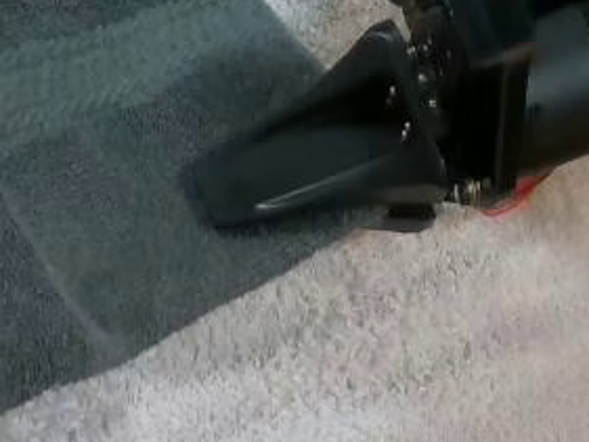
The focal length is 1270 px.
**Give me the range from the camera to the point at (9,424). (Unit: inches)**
Relative to the camera, the point at (9,424) sits at a depth of 12.9in.

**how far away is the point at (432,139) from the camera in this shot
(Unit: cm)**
In this image, the depth of the point at (432,139) is roughly 36.0cm.

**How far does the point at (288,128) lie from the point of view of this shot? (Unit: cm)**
The z-distance from the camera to the point at (288,128) is 38.5cm.

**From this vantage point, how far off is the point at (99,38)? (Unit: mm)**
The range from the camera to the point at (99,38) is 398mm.

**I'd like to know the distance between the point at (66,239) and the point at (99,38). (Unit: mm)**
The real-world distance between the point at (66,239) and the point at (99,38) is approximately 72mm.

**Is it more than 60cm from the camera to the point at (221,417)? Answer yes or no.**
No.

